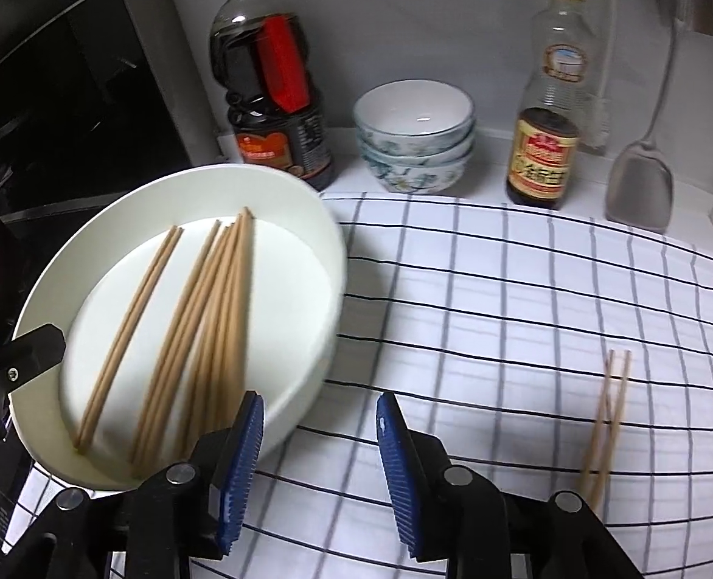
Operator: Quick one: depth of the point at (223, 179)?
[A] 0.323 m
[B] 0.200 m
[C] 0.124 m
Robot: A
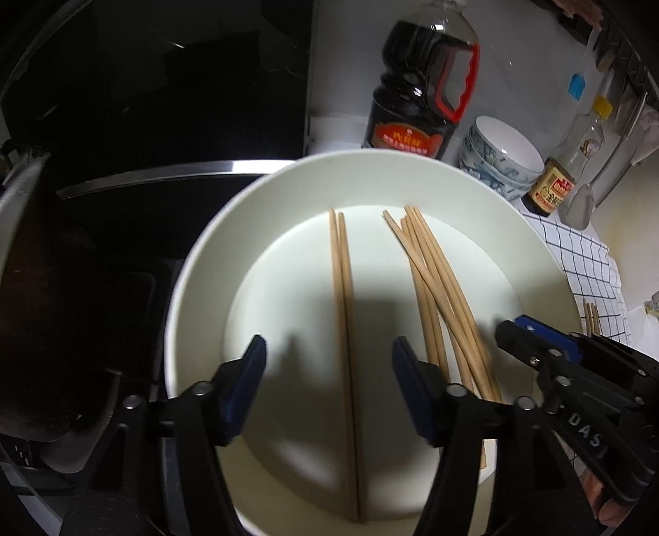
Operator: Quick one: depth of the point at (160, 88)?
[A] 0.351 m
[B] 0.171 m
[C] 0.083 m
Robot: B
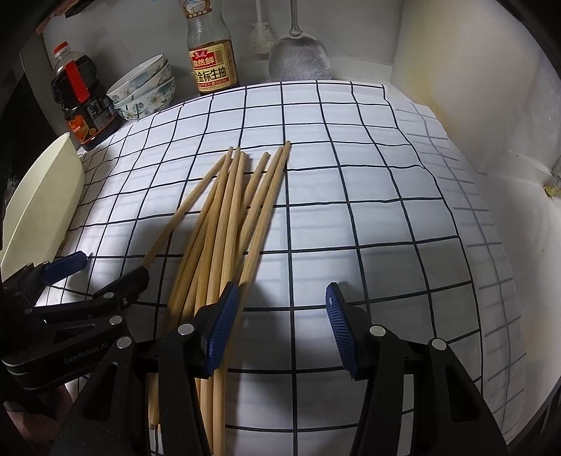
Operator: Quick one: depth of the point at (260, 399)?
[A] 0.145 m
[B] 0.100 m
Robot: B
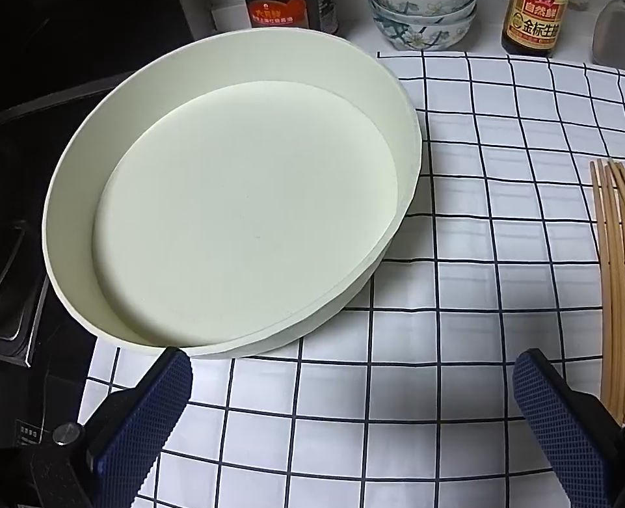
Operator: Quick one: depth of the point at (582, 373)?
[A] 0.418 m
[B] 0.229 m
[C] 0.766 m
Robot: B
